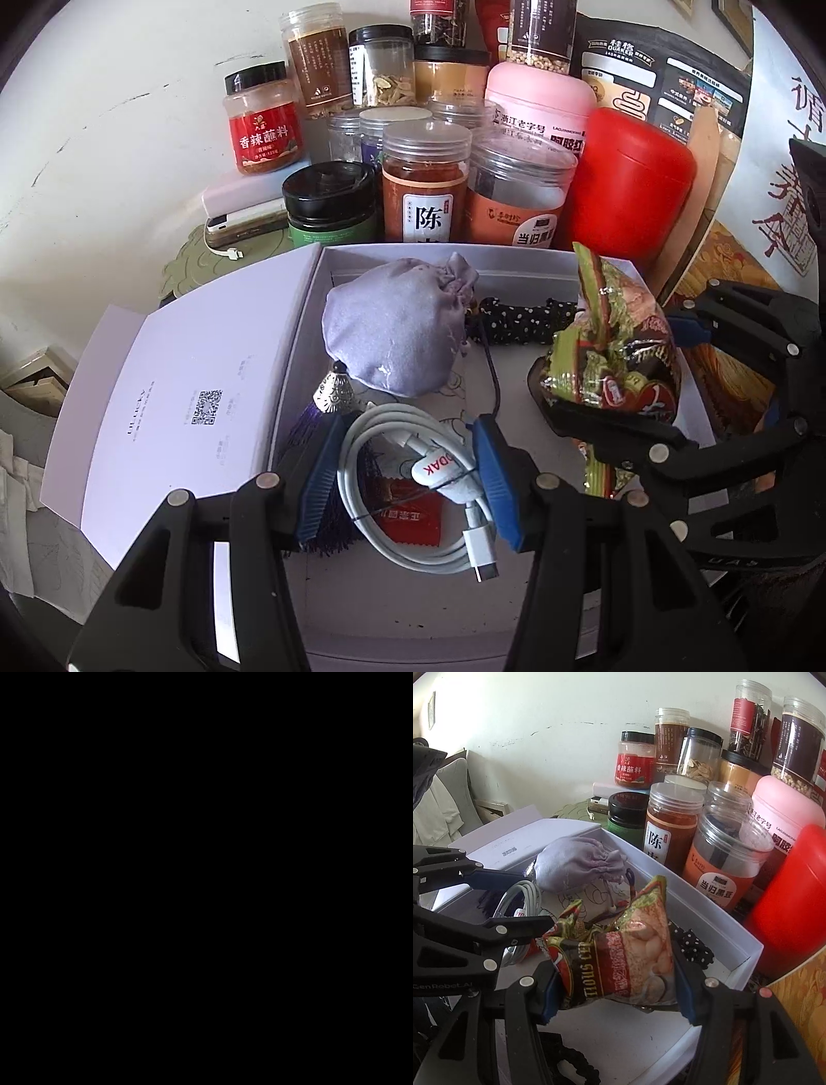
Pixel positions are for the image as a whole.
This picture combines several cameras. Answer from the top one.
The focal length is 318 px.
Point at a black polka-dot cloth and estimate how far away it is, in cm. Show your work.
Position in the image: (522, 321)
Opposite edges: (522, 344), (522, 306)
Span in pixels = 344 - 306 = 38 px
Physical span ≈ 2.6 cm
Depth = focal length · physical span / span in pixels = 318 · 2.6 / 38 = 21.8 cm
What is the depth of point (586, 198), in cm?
21.6
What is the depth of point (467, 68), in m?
0.22
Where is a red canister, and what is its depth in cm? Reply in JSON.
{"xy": [630, 186], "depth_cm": 17.6}
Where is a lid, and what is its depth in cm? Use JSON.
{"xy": [181, 393], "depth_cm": 14.4}
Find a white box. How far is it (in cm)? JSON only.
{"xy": [517, 261], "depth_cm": 20.3}
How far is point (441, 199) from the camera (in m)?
0.19
